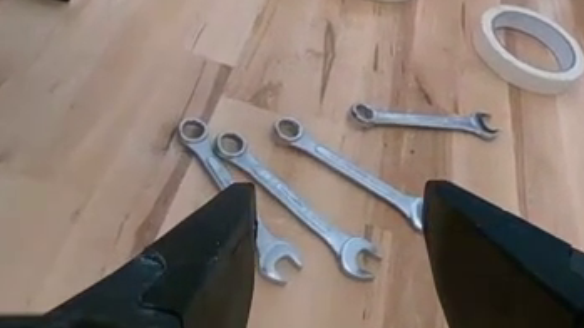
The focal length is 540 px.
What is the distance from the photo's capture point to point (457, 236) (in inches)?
3.50

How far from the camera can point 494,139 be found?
0.415 meters

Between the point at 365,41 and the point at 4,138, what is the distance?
283mm

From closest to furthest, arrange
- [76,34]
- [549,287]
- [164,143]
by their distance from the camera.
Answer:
[549,287], [164,143], [76,34]

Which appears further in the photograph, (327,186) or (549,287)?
(327,186)

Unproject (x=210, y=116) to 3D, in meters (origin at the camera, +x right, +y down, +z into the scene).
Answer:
(-0.055, -0.033, 0.366)

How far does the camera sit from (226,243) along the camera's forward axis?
0.081 metres

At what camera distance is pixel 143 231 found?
0.307 meters

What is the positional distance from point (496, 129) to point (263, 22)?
0.666 ft

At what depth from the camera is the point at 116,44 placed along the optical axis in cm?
38.6

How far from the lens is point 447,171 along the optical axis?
1.263ft

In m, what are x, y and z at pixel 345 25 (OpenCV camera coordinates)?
(0.046, -0.119, 0.460)

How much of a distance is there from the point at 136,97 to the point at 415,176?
0.647 feet

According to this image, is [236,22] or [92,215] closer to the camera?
[92,215]

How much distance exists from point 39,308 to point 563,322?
0.264 meters

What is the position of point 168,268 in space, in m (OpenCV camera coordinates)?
(-0.016, 0.013, 0.072)

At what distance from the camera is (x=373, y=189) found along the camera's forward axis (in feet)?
1.170

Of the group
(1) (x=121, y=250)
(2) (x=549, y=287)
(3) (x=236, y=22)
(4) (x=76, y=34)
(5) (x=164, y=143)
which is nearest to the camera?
(2) (x=549, y=287)

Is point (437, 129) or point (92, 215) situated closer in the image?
point (92, 215)

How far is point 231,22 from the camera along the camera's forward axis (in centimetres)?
42.9

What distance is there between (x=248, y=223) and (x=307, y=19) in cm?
38.3

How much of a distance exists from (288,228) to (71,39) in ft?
0.679

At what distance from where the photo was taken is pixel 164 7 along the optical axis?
0.422 meters
